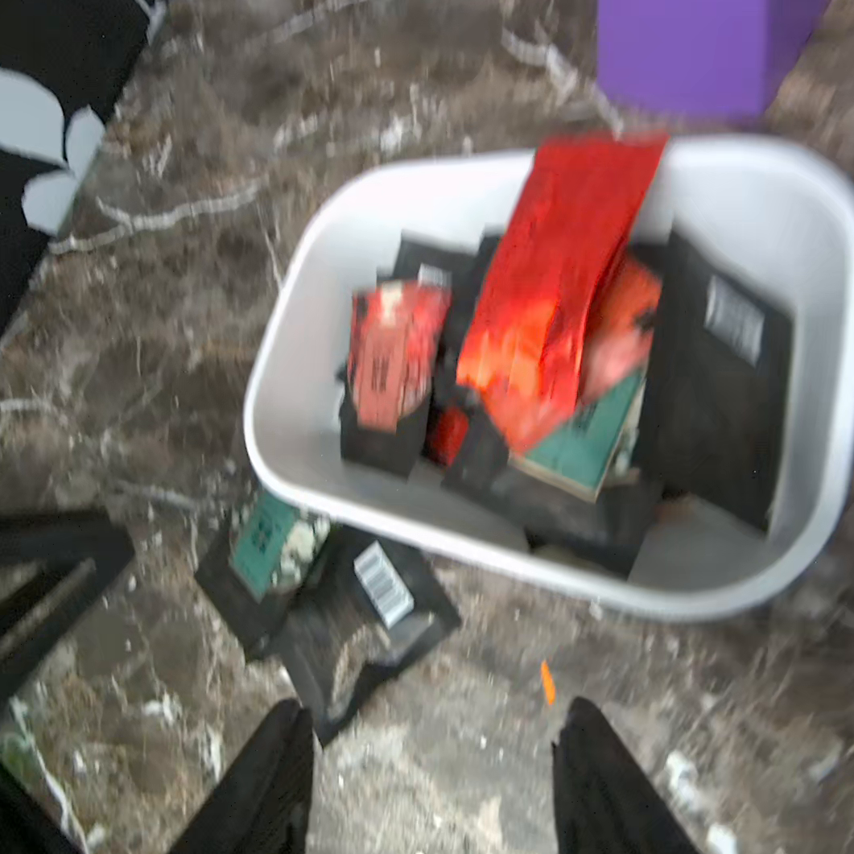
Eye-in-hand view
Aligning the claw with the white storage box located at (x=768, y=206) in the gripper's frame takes 130 millimetres to the right and 60 millimetres up.
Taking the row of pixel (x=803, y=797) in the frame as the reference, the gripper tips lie above it.
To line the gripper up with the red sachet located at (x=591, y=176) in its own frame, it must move 68 millimetres up.
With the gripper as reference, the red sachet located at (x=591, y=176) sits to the right.
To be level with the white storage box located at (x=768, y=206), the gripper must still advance 156 millimetres.
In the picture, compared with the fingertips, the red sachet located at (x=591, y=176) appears higher.
